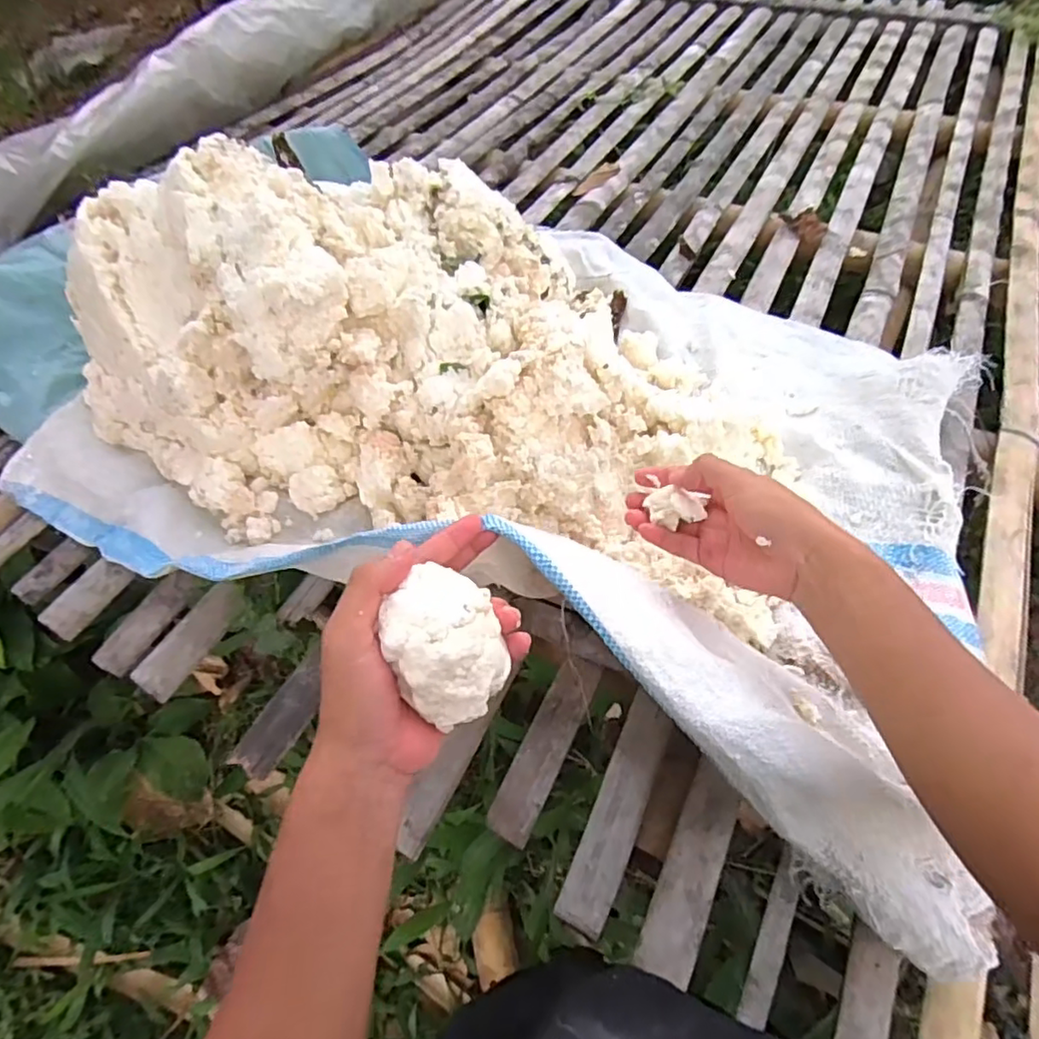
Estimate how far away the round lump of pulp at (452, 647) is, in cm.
34.4
